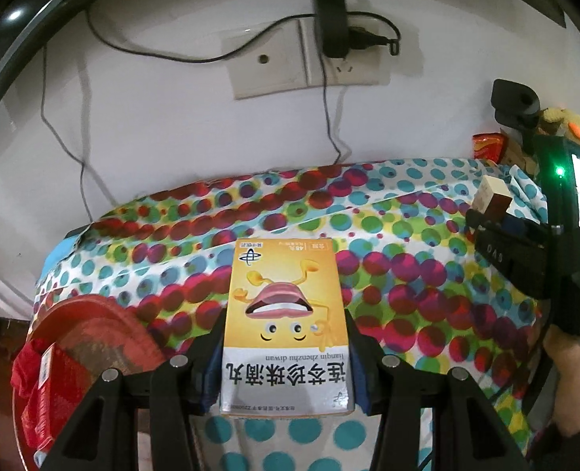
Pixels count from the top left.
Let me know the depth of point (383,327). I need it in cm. 17.9cm.
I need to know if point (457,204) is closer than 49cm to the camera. Yes.
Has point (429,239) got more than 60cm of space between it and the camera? No.
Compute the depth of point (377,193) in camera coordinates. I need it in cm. 27.8cm.
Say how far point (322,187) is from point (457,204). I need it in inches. 6.9in.
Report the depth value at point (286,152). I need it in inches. 12.0in.
